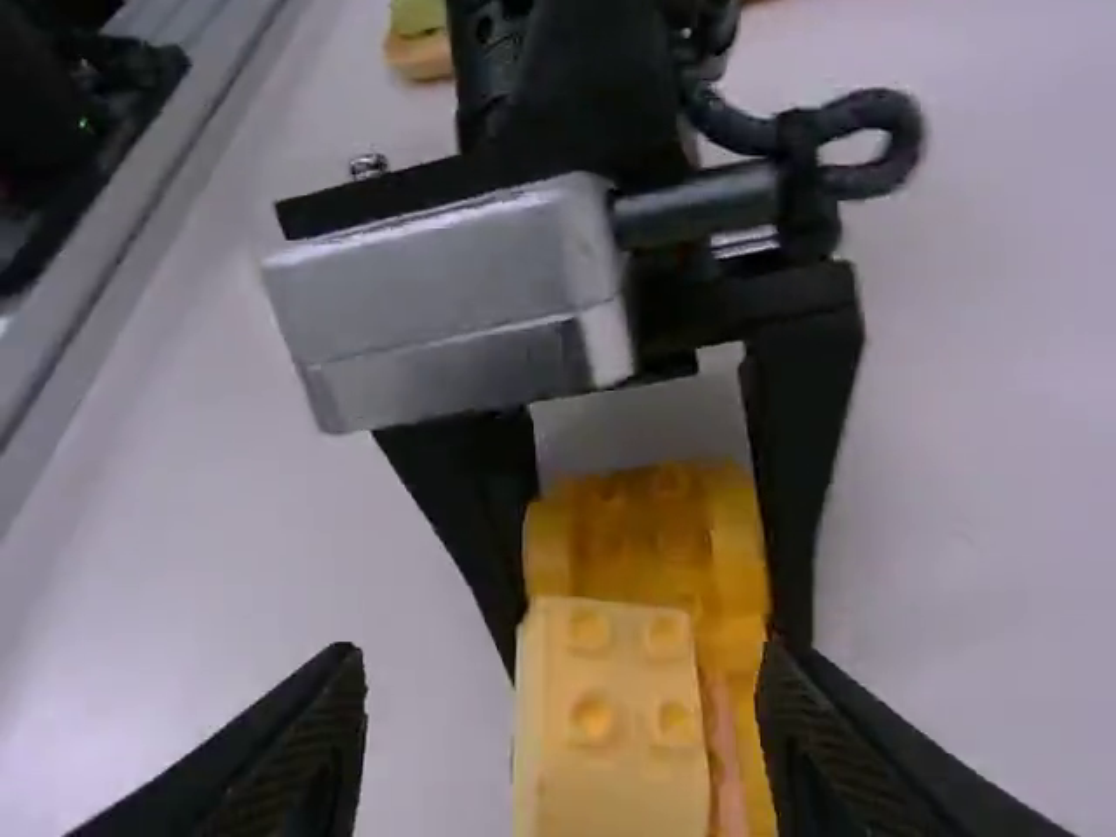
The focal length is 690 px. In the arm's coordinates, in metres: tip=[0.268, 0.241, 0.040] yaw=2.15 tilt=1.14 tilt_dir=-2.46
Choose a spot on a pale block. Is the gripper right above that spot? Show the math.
Pale block: pixel (611, 715)
Going straight down, the gripper lands at: (607, 739)
Error right in the image ≈ 0.001 m
Error up in the image ≈ 0.004 m
Image right, in the arm's axes = (cos(yaw), sin(yaw)) = (cos(2.15), sin(2.15)) = (-0.547, 0.837)
Image up, in the arm's axes = (-sin(yaw), cos(yaw)) = (-0.837, -0.547)
Move = error right × image right + error up × image up = 0.001 × (-0.547, 0.837) + 0.004 × (-0.837, -0.547) = (-0.004, -0.001) m
New position = tip + move = (0.268, 0.241) + (-0.004, -0.001) = (0.264, 0.240) m
Length of the move = √((-0.004)² + (-0.001)²) = 0.004 m
Lined up (within 0.02 m)? 0.004 < 0.02, so yes
